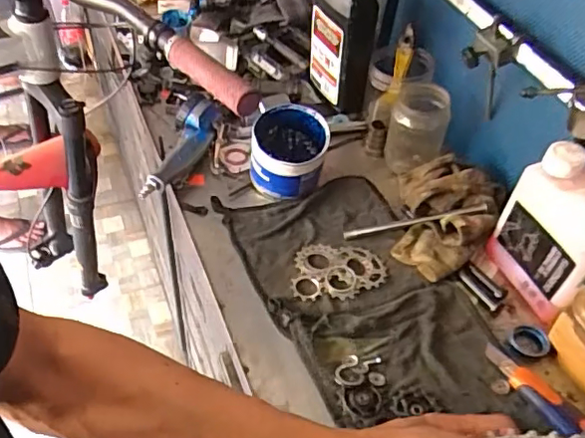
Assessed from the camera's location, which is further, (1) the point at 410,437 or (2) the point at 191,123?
(2) the point at 191,123

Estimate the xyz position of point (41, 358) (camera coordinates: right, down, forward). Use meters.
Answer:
(-0.172, 0.096, 0.367)

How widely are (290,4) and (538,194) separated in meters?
0.558

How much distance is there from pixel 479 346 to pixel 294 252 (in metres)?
0.239

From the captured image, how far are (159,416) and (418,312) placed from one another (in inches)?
14.69

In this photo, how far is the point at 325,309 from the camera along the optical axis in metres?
0.679

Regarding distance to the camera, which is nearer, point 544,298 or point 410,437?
point 410,437

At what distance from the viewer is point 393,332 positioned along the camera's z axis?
2.171ft

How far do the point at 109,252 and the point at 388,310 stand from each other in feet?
4.044

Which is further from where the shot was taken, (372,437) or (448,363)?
(448,363)

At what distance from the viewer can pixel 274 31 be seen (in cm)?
96.6

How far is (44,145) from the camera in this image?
0.904 metres

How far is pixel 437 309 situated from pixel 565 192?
184 mm

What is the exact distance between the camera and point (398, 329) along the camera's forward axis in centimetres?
66.4

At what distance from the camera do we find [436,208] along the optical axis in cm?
74.8

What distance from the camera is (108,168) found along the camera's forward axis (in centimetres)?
202.4

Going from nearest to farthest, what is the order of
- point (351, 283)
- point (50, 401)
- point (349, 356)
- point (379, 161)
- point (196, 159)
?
point (50, 401) → point (349, 356) → point (351, 283) → point (196, 159) → point (379, 161)

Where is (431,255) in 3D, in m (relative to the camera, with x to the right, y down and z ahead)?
(0.167, 0.045, 0.717)

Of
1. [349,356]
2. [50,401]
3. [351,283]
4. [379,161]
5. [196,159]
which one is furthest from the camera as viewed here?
[379,161]

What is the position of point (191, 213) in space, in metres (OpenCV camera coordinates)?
(-0.138, -0.007, 0.757)

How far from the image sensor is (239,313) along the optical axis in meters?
0.658

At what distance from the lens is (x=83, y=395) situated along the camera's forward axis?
380mm

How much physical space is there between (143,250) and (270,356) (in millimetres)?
1263
